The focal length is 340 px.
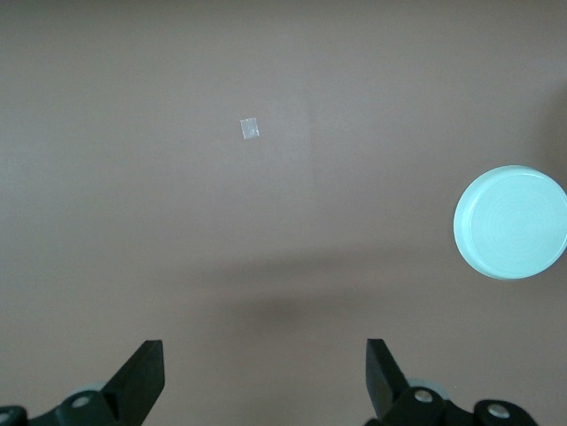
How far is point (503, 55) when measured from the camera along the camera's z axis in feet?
1.682

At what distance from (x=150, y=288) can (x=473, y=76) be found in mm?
604

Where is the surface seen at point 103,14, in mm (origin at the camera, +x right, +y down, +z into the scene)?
(-279, -308, 519)

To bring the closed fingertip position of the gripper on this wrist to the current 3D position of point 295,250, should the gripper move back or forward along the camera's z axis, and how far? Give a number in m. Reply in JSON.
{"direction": "forward", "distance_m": 0.381}

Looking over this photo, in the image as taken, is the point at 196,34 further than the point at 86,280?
No

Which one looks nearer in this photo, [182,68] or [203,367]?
[182,68]

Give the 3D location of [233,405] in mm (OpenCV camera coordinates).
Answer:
(-88, 314, 570)

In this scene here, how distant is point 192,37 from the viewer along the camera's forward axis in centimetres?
52.0

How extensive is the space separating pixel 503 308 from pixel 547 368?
12.5 cm

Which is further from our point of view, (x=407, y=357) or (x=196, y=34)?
(x=407, y=357)

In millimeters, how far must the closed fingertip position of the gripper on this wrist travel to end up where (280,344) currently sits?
421

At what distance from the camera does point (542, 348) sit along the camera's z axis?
1.809 ft

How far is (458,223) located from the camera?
0.528 m

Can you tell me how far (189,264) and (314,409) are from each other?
0.319 meters

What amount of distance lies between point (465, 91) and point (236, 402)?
616mm

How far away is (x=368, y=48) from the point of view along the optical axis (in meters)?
0.516

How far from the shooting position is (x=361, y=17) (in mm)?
512

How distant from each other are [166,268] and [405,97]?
0.459 m

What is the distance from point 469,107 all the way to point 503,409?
1.732 ft

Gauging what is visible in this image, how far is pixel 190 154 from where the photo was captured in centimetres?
53.5

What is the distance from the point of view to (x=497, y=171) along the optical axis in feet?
1.719

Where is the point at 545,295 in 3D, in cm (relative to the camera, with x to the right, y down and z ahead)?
(41.5, 12.7, 54.5)

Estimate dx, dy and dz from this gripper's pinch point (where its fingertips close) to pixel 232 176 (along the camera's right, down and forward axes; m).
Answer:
(-0.074, -0.126, 0.373)

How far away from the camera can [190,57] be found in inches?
20.56

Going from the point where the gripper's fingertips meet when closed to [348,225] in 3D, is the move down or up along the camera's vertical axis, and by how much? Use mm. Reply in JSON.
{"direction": "up", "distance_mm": 48}
